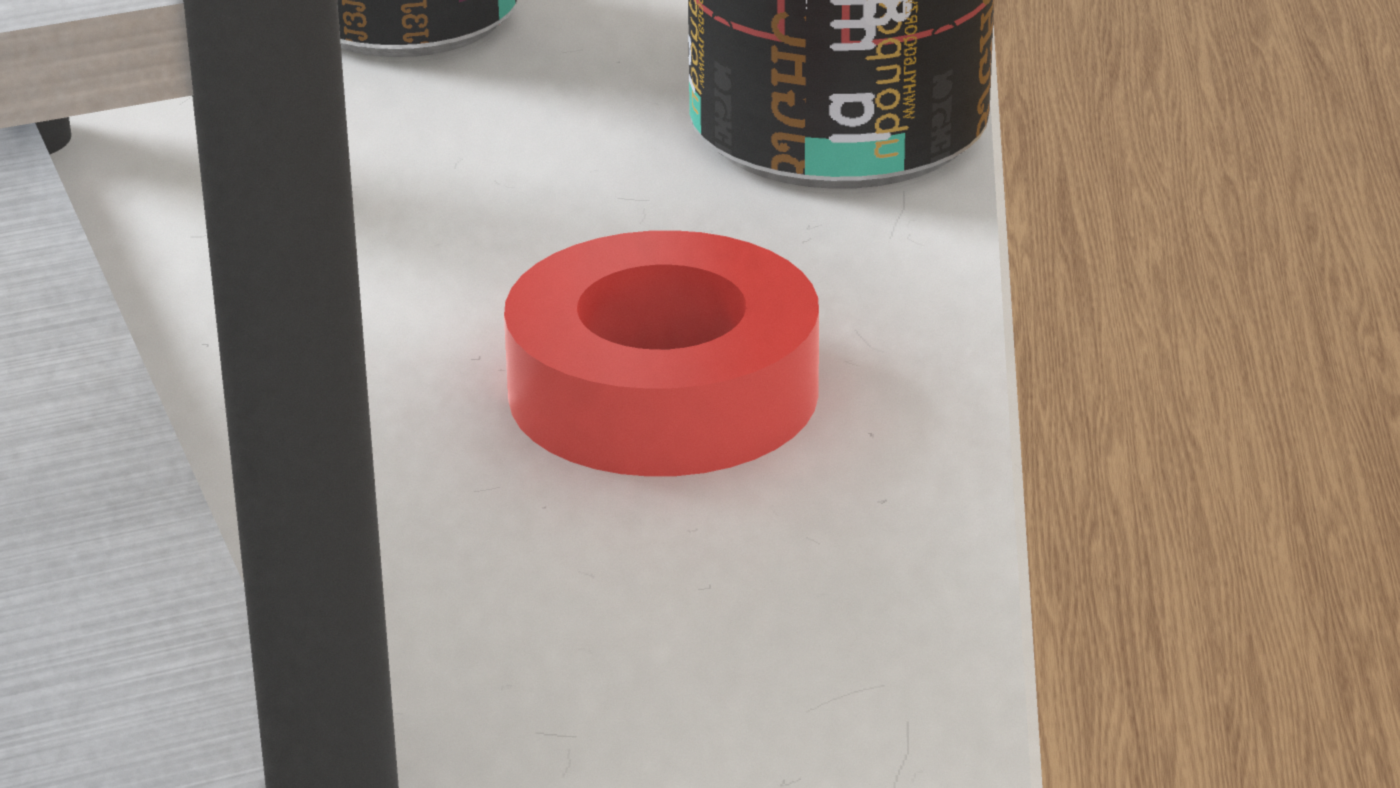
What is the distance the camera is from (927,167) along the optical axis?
0.68m

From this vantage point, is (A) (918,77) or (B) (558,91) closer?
(A) (918,77)

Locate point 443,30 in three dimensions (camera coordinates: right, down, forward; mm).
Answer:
(-59, -84, 732)

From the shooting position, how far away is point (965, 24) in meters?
0.67

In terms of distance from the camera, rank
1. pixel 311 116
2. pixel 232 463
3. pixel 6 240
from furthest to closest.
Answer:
pixel 6 240 → pixel 232 463 → pixel 311 116

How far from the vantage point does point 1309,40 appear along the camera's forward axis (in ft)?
8.14

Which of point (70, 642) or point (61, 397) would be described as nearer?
point (70, 642)

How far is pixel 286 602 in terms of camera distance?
46.1cm

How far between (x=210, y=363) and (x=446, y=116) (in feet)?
0.37

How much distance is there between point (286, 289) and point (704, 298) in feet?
0.63

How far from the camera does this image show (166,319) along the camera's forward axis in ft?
2.09

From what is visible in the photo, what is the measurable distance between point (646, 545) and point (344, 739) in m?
0.10

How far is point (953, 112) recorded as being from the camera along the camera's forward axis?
0.68 meters

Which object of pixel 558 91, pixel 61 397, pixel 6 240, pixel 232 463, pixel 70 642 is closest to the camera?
pixel 232 463

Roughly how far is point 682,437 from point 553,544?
0.03 m

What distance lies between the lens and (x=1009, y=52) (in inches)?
97.21

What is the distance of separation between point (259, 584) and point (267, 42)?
8.8 cm

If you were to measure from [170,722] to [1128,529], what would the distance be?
144.7 cm

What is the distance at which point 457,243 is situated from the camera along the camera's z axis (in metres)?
0.66

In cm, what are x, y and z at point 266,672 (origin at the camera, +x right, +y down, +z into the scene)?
(-6.4, 4.1, 47.0)

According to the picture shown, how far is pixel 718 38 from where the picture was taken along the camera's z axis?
0.67 m

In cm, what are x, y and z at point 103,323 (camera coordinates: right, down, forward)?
(-11.4, -1.3, 60.9)

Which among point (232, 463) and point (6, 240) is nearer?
point (232, 463)
